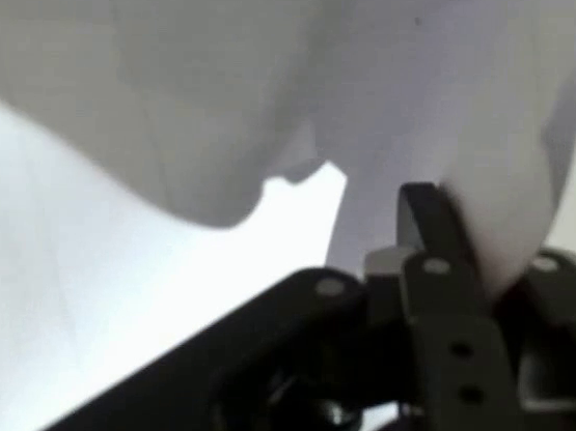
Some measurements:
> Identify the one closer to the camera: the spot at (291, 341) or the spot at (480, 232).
the spot at (291, 341)
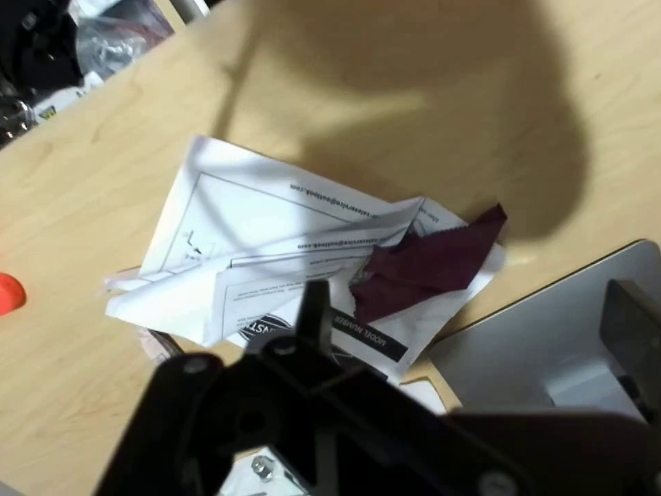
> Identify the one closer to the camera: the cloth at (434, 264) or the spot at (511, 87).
the spot at (511, 87)
